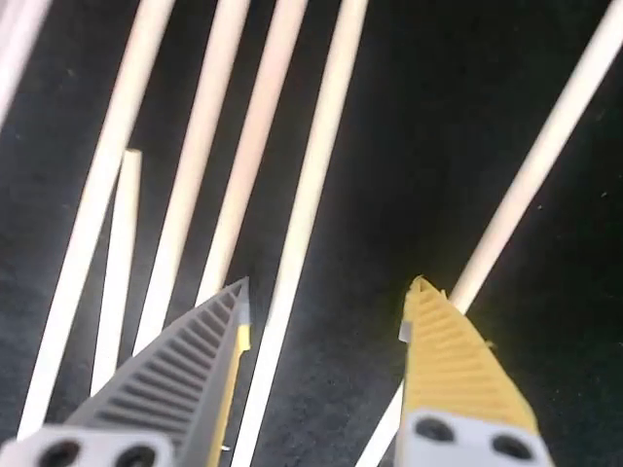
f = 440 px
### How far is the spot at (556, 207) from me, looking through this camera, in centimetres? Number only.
11.3

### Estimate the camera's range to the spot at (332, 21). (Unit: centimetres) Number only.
10.0

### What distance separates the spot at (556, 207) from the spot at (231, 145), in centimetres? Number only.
8.4

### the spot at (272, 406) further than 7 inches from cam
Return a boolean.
False

